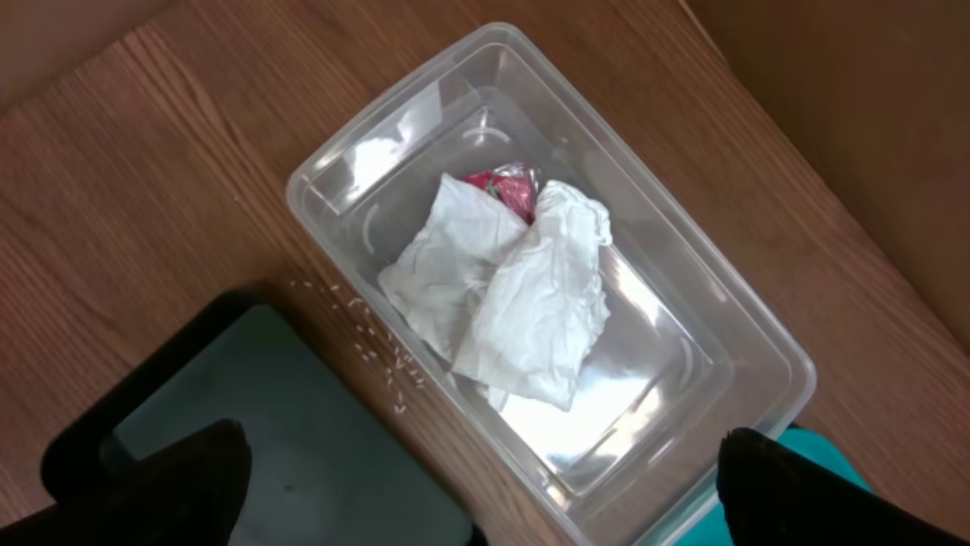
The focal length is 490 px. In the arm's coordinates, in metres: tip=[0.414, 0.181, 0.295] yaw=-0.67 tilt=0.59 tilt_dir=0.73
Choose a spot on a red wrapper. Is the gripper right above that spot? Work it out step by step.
Red wrapper: pixel (510, 182)
Going straight down, the gripper lands at: (445, 365)
Offset right in the image ≈ 0.048 m
Offset up in the image ≈ 0.139 m
Image right, in the arm's axes = (cos(yaw), sin(yaw)) = (cos(-0.67), sin(-0.67)) = (0.784, -0.621)
Image up, in the arm's axes = (-sin(yaw), cos(yaw)) = (0.621, 0.784)
Move = offset right × image right + offset up × image up = 0.048 × (0.784, -0.621) + 0.139 × (0.621, 0.784) = (0.124, 0.079) m
New position = tip + move = (0.414, 0.181) + (0.124, 0.079) = (0.538, 0.260) m
Distance to move = √(0.124² + 0.079²) = 0.147 m
Lined up (within 0.02 m)? 0.147 ≥ 0.02, so no
